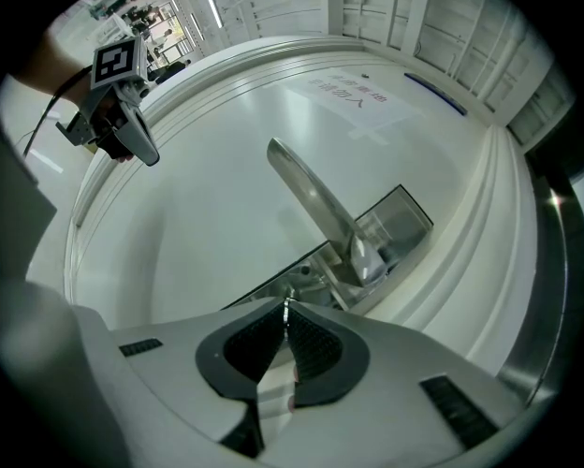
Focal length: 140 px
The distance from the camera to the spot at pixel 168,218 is 18.6 cm.
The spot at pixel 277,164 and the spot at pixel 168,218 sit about 20.7 cm from each other.
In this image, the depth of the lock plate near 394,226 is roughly 14.2 cm.
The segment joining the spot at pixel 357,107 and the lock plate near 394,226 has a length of 25.6 cm.
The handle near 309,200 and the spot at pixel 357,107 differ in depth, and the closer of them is the handle near 309,200.
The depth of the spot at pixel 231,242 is 16.3 cm.
